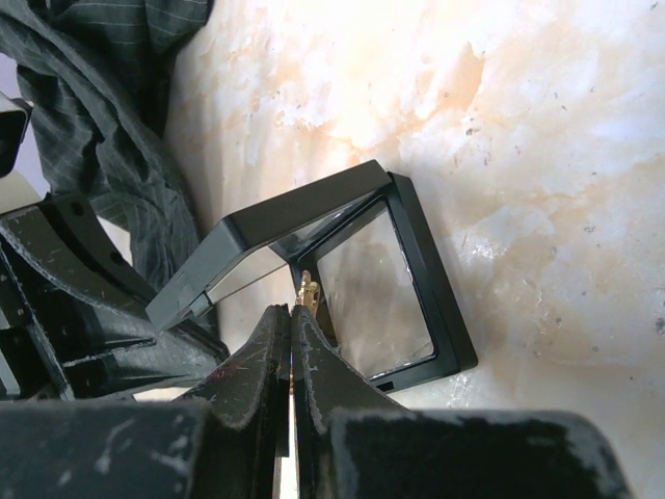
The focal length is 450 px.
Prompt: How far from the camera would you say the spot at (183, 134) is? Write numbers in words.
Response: thirty-three centimetres

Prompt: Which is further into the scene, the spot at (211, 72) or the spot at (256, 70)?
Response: the spot at (211, 72)

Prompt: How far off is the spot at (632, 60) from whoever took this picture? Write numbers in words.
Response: eleven centimetres

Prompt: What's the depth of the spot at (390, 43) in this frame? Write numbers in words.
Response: seventeen centimetres

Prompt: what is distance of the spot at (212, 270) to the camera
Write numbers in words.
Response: twelve centimetres

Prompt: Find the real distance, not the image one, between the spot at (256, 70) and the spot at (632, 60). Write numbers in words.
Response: nineteen centimetres

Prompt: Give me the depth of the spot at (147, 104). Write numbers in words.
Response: thirty-five centimetres

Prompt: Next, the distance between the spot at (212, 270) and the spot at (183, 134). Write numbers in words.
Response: twenty-five centimetres

